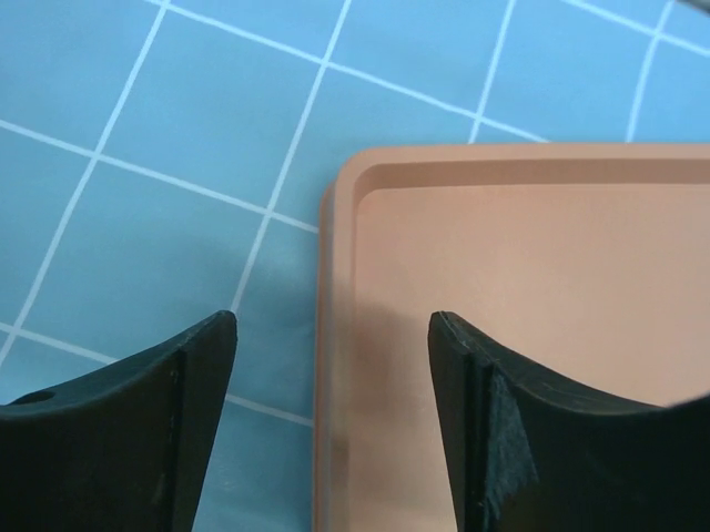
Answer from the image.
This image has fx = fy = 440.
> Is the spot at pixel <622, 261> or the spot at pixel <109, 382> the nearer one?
spot at pixel <109, 382>
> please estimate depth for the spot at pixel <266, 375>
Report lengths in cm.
18.8
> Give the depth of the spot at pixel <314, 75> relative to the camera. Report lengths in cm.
21.2
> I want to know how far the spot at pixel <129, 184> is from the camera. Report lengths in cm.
19.4
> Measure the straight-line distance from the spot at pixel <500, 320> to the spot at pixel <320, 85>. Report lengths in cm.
14.2
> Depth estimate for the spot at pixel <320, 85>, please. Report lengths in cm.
21.2
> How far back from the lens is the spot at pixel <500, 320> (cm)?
20.4
